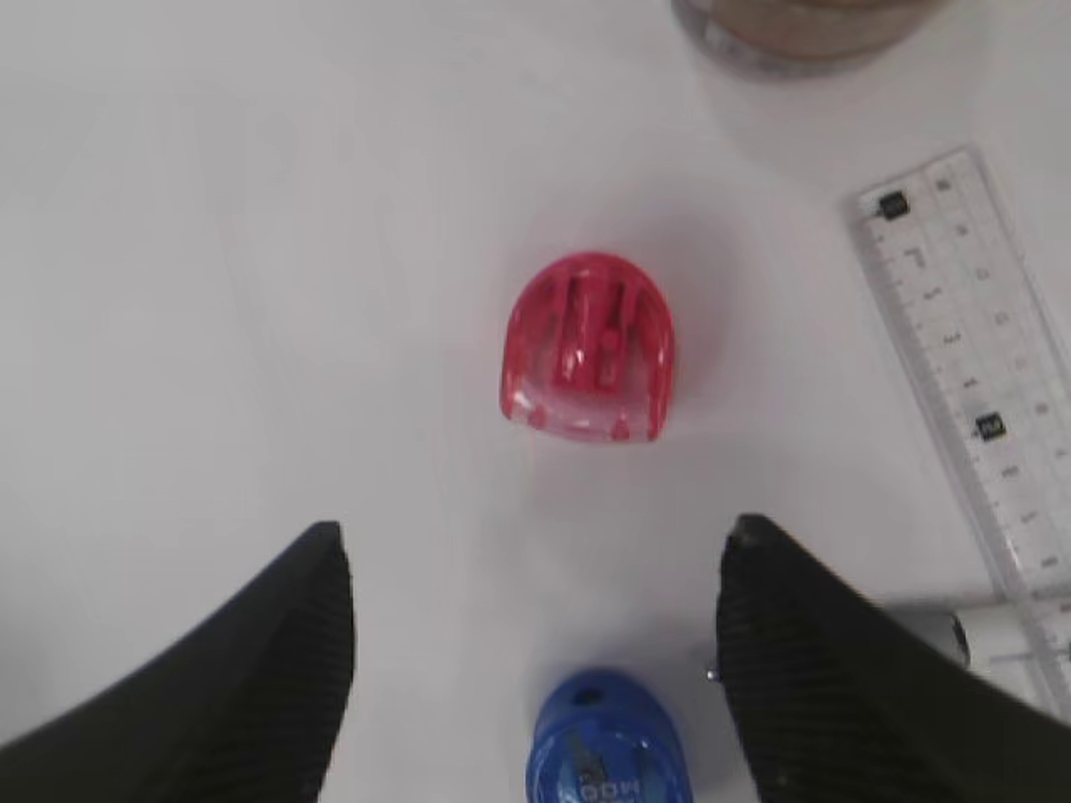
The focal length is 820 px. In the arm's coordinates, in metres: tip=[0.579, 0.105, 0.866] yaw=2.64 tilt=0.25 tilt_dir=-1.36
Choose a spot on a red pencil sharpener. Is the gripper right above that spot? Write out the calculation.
Red pencil sharpener: at (589, 338)
Spot straight below the gripper: (570, 425)
Gap right in the picture ≈ 0.004 m
Gap up in the picture ≈ 0.019 m
Picture right, in the arm's axes = (cos(yaw), sin(yaw)) = (cos(2.64), sin(2.64)) = (-0.877, 0.481)
Picture up, in the arm's axes = (-sin(yaw), cos(yaw)) = (-0.481, -0.877)
Move = gap right · picture right + gap up · picture up = 0.004 · (-0.877, 0.481) + 0.019 · (-0.481, -0.877) = (-0.013, -0.015) m
Target = tip + move = (0.579, 0.105) + (-0.013, -0.015) = (0.566, 0.090) m
Distance to move = √((-0.013)² + (-0.015)²) = 0.01985 m
Lined up (within 0.02 m)? 0.01985 < 0.02, so yes
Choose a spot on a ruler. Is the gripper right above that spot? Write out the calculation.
Ruler: at (979, 350)
Spot straight below the gripper: (570, 425)
Gap right in the picture ≈ 0.086 m
Gap up in the picture ≈ 0.016 m
Picture right, in the arm's axes = (cos(yaw), sin(yaw)) = (cos(2.64), sin(2.64)) = (-0.877, 0.481)
Picture up, in the arm's axes = (-sin(yaw), cos(yaw)) = (-0.481, -0.877)
Move = gap right · picture right + gap up · picture up = 0.086 · (-0.877, 0.481) + 0.016 · (-0.481, -0.877) = (-0.083, 0.027) m
Target = tip + move = (0.579, 0.105) + (-0.083, 0.027) = (0.496, 0.132) m
Distance to move = √((-0.083)² + 0.027²) = 0.087 m
Lined up (within 0.02 m)? 0.087 ≥ 0.02, so no
